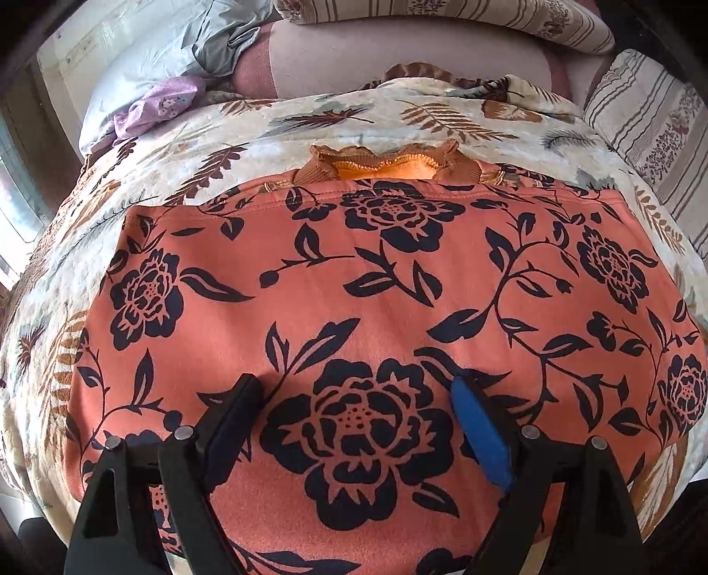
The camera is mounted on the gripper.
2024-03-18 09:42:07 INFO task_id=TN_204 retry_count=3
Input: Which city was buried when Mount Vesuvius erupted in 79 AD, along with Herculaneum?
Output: Pompeii was buried in that eruption.
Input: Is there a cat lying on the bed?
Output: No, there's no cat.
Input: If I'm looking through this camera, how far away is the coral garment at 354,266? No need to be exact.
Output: 14 centimetres.
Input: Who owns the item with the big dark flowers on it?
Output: Can't tell from the photo.
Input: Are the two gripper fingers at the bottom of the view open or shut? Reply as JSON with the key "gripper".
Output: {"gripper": "open"}
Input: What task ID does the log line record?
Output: TN_204
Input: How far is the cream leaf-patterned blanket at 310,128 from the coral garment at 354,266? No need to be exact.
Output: 26 centimetres.
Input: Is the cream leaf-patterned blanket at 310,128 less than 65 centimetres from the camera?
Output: Yep.
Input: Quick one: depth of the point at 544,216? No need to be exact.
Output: 15 centimetres.
